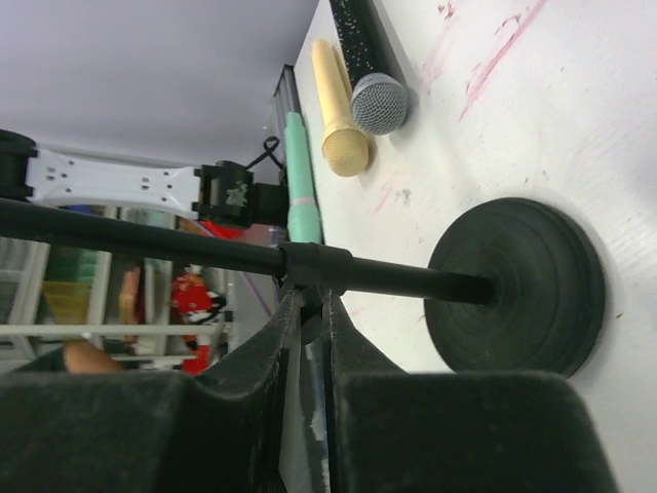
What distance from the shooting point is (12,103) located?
725 millimetres

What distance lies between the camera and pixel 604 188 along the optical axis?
0.655ft

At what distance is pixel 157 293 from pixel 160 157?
4.846ft

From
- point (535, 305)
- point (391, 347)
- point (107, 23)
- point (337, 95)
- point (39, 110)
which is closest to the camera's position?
point (535, 305)

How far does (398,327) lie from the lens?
354 mm

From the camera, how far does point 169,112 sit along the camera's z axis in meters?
0.793

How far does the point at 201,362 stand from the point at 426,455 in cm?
127.3

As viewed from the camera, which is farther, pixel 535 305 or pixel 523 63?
pixel 523 63

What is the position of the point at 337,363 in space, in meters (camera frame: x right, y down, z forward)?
(0.001, 0.024, 0.083)

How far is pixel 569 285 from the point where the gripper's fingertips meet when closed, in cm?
13.5

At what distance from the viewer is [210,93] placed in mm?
772

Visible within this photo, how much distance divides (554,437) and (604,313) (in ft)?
0.660

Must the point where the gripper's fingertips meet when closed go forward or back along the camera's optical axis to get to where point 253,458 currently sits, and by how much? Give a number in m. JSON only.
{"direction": "back", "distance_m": 0.090}

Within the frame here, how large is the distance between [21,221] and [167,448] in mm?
127

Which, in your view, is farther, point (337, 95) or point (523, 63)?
point (337, 95)

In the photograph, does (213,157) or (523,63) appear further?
(213,157)

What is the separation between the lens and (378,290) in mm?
194

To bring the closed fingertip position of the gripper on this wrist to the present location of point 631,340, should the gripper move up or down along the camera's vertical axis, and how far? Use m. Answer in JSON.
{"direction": "down", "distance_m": 0.023}

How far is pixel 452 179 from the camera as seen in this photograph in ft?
0.996

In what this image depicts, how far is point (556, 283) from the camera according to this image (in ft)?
0.675

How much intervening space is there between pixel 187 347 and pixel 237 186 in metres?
2.036

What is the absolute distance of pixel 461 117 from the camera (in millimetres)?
299

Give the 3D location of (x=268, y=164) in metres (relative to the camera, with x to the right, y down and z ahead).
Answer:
(-0.112, -0.149, 0.718)

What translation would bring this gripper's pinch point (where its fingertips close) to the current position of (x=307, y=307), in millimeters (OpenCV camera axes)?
(-3, 3, 3)

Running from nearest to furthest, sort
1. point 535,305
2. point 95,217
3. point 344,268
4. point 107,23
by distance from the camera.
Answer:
1. point 95,217
2. point 344,268
3. point 535,305
4. point 107,23

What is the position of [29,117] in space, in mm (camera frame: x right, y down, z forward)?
(-572, -248, 754)

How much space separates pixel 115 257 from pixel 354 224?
224.9cm
